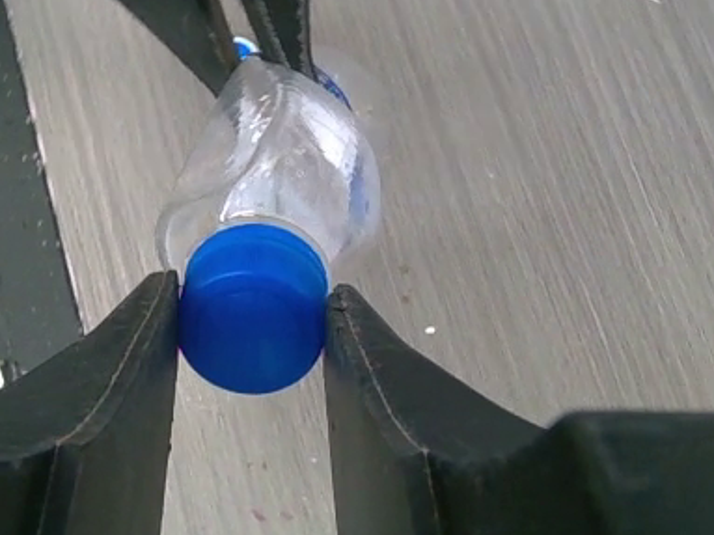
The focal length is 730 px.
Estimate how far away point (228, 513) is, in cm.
40.1
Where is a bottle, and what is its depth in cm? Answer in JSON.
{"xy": [295, 161], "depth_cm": 19.0}
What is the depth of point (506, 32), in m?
0.43
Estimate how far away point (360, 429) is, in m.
0.09
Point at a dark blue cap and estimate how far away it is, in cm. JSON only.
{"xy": [252, 306], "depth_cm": 13.8}
